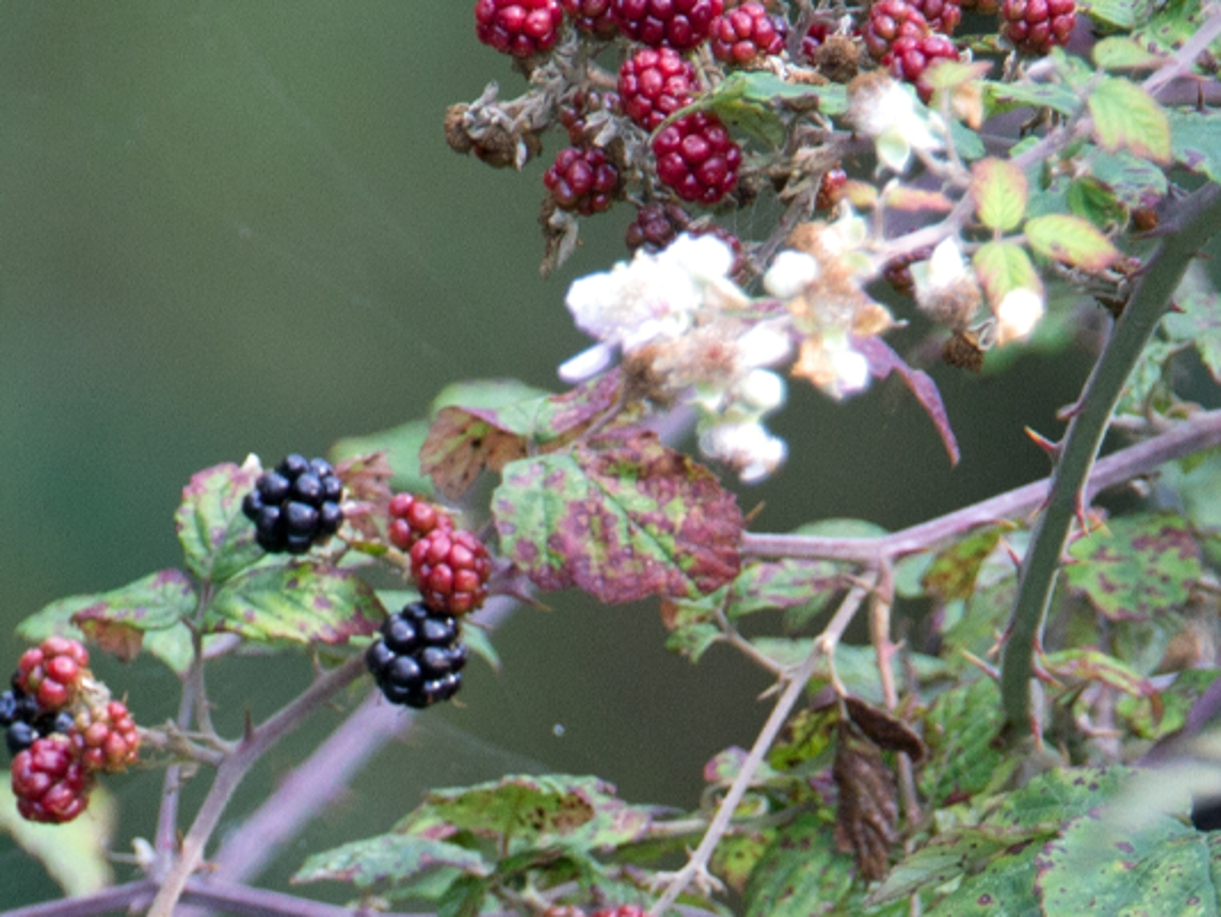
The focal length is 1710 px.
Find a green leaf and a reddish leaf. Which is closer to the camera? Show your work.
Green leaf: at (536, 812), depth ~ 33.4 cm
Reddish leaf: at (618, 522), depth ~ 29.2 cm
Depths: 29.2 < 33.4
Answer: reddish leaf
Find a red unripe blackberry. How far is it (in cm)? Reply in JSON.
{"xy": [698, 158], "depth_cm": 27.1}
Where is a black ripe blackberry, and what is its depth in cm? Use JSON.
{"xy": [417, 657], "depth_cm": 29.8}
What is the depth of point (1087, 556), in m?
0.375
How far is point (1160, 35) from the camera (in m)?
0.272
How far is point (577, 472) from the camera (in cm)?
29.7
